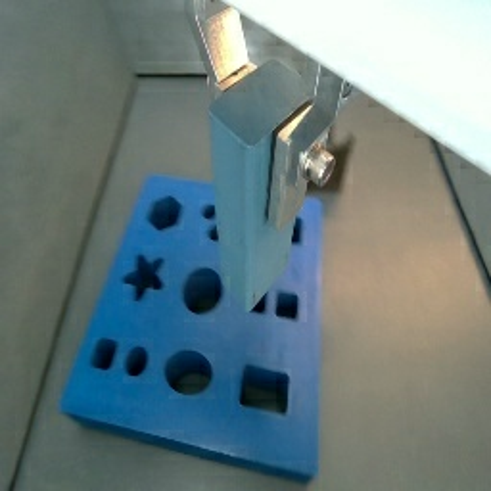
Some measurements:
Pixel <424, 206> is 0.0 centimetres above the work surface.
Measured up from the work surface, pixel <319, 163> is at 23.9 centimetres.
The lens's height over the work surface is 32.2 centimetres.
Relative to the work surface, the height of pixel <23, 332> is 3.1 centimetres.
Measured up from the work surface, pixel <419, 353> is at 0.0 centimetres.
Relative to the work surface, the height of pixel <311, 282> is 4.9 centimetres.
